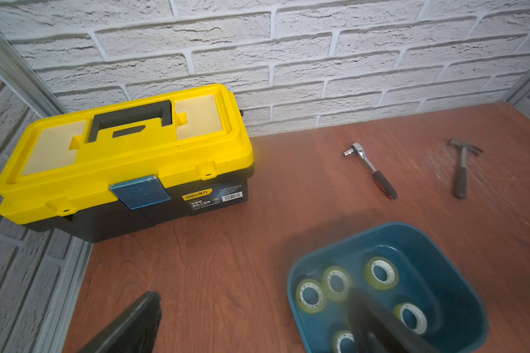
Operator: Quick one: fingertip distance to the yellow-lidded black toolbox near (108, 171)?
Robot: approximately 283 mm
